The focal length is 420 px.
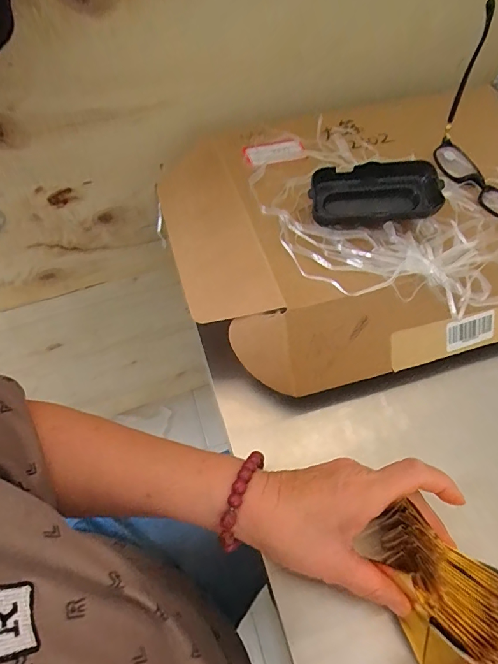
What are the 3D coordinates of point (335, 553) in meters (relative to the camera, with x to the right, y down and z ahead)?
(0.056, 0.144, 0.273)

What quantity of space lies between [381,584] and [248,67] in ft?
1.703

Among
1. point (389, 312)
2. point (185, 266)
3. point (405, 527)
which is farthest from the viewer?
point (185, 266)

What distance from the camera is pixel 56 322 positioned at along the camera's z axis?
72.9 cm

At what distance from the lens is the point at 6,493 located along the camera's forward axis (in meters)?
0.217

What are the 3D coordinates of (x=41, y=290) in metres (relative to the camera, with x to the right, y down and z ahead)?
(-0.319, -0.063, 0.643)

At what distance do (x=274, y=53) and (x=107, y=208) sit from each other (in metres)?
0.277

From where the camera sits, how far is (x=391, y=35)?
48.4cm

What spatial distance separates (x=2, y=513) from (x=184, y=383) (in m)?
0.941

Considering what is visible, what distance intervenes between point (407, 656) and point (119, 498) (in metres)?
0.241

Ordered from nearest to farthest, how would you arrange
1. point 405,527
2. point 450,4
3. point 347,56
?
point 405,527
point 450,4
point 347,56

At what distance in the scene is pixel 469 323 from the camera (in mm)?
381

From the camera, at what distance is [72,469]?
29.7 centimetres

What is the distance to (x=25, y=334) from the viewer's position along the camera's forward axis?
0.725m

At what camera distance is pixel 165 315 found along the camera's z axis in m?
0.858

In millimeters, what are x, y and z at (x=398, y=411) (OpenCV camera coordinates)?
(139, 74, 391)

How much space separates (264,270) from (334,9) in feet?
1.065

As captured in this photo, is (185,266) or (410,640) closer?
(410,640)

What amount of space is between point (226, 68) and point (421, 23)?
0.736 ft

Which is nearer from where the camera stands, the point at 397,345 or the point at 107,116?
the point at 397,345

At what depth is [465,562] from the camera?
0.275 m

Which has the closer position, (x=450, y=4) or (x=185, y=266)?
(x=185, y=266)

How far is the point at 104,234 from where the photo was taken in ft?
1.942
